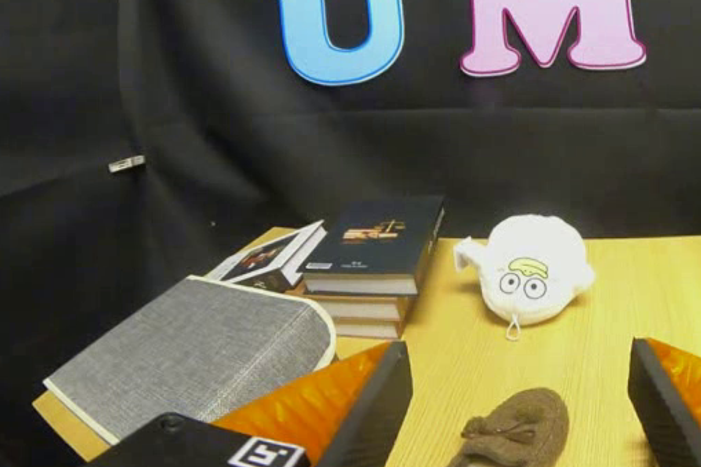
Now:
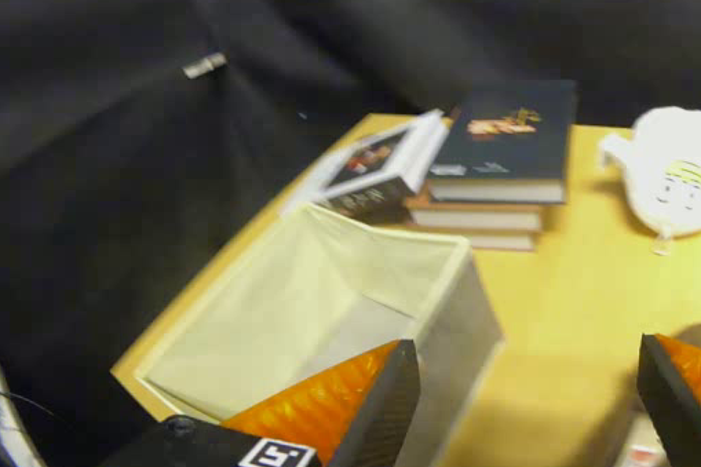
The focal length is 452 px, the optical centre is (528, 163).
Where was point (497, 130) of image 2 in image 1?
[366, 236]
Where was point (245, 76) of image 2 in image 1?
[162, 179]
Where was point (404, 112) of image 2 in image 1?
[298, 225]
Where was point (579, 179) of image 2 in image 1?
[442, 282]
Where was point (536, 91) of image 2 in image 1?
[409, 205]
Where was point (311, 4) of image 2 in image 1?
[223, 116]
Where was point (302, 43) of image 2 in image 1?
[213, 152]
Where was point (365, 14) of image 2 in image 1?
[267, 129]
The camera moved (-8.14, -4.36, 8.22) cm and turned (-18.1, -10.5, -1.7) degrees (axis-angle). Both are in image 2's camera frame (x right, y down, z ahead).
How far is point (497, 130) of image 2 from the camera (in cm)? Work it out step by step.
Same point in image 1: (366, 236)
Lens distortion: too large to triangulate
Estimated depth ≈ 61.6 cm
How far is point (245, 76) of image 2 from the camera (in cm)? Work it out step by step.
Same point in image 1: (162, 179)
Lens distortion: too large to triangulate
Estimated depth ≈ 94.5 cm
